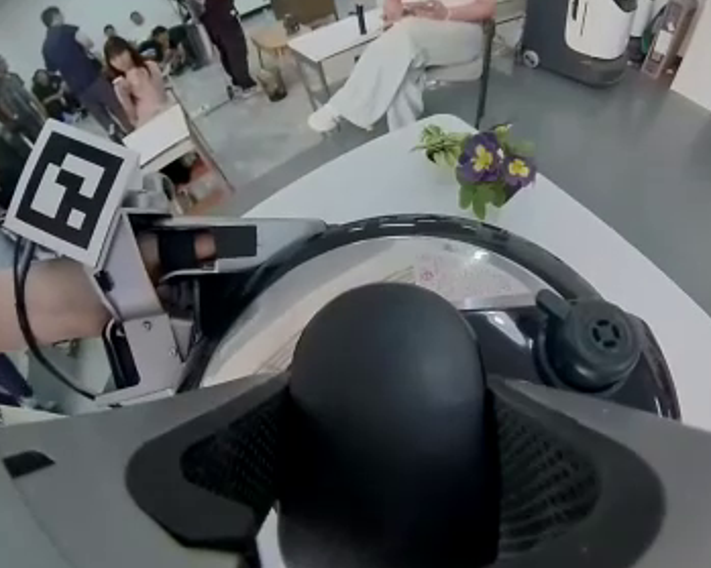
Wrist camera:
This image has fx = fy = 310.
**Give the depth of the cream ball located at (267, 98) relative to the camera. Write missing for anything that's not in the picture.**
missing

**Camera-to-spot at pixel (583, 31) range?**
119.7 cm

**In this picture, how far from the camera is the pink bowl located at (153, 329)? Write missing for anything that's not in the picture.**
missing

